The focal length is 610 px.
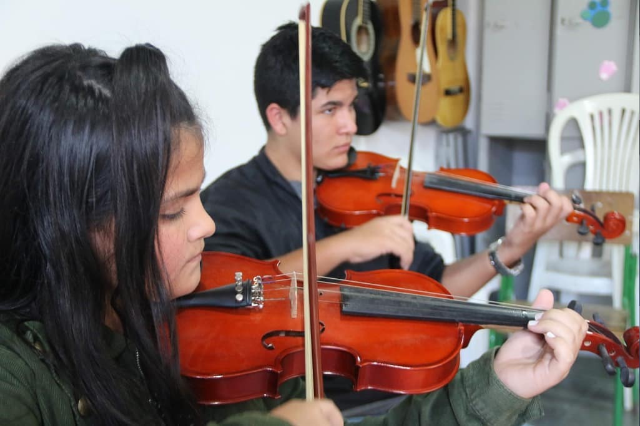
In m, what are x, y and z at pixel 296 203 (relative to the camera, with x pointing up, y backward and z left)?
(0.02, -1.31, 0.05)

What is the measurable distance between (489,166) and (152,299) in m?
2.39

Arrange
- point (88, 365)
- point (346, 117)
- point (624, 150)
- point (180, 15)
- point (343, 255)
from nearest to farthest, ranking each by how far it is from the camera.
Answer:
point (88, 365)
point (343, 255)
point (346, 117)
point (180, 15)
point (624, 150)

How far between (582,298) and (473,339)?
974 millimetres

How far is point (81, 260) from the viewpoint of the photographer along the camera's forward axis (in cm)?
62

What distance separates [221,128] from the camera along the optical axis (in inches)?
75.6

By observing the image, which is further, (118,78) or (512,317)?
(512,317)

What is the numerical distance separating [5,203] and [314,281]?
32 cm

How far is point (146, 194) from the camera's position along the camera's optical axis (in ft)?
2.03

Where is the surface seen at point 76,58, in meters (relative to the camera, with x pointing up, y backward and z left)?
(0.16, -0.63, 0.25)

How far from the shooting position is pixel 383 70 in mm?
2381

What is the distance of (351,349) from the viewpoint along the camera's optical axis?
0.79 meters

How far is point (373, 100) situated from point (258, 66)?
98 cm

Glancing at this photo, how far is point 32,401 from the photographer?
1.83 ft

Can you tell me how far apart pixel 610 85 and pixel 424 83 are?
714mm

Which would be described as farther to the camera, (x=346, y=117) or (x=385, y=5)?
(x=385, y=5)

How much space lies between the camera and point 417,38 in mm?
2406

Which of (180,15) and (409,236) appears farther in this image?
(180,15)

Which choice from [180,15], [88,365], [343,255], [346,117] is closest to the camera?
[88,365]

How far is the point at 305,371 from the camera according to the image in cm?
79

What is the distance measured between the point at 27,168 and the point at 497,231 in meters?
2.52

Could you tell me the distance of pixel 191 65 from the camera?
175 centimetres

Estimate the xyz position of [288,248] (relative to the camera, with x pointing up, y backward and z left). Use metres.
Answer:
(-0.07, -1.28, 0.07)
